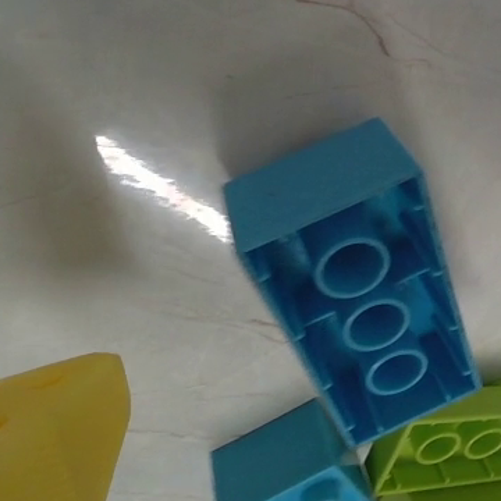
- An arrow in the image starts at the green brick @ (469, 452) and ends at the smaller blue brick @ (288, 466). Ignoring vertical movement, which way does it point, left or right?
- Left.
- Which direction, as seen by the camera, would carry the green brick @ (469, 452) toward the smaller blue brick @ (288, 466) rather than away from it: right or left?
- Left.
- Which way should the camera turn, right or left, for the loose blue brick @ (358, 299) to still be visible after whatever is at the centre of the current view has left the frame?
- Right.
